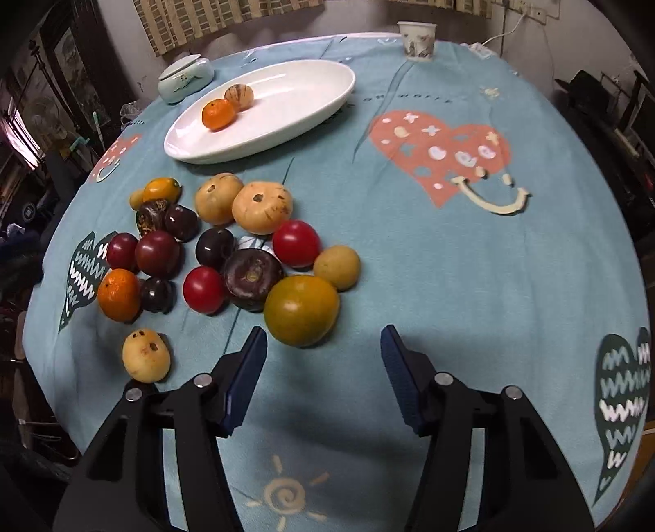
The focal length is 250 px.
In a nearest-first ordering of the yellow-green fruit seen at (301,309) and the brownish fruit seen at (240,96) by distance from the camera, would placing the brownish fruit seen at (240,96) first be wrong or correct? wrong
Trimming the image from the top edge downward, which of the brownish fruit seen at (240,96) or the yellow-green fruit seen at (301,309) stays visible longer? the yellow-green fruit
